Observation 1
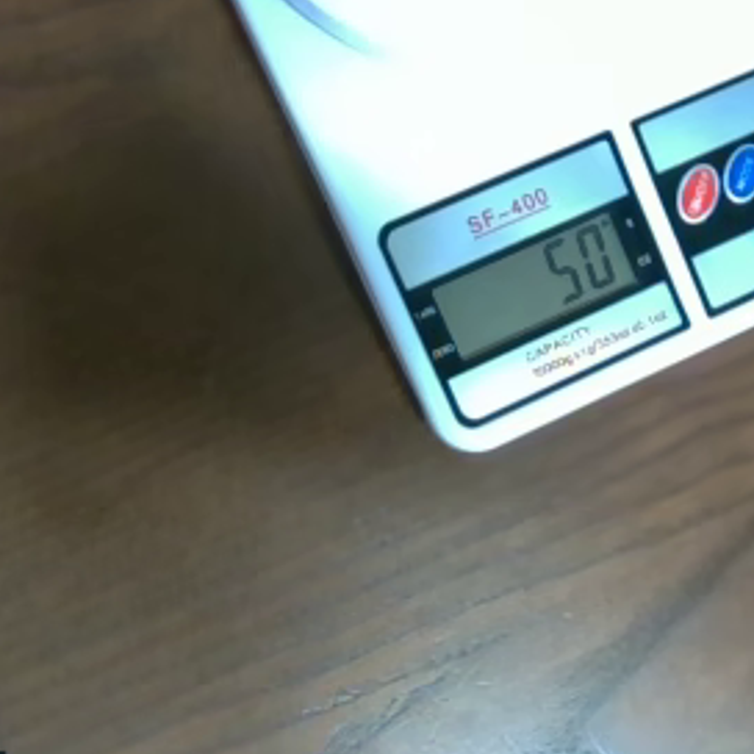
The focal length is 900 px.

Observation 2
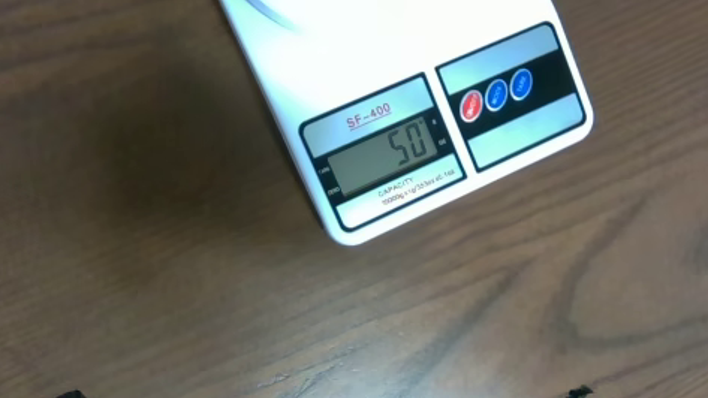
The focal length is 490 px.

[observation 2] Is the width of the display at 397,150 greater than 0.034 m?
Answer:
Nope.
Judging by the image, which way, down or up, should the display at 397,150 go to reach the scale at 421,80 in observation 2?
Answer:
Up.
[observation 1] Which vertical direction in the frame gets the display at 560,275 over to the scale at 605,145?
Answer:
Up.
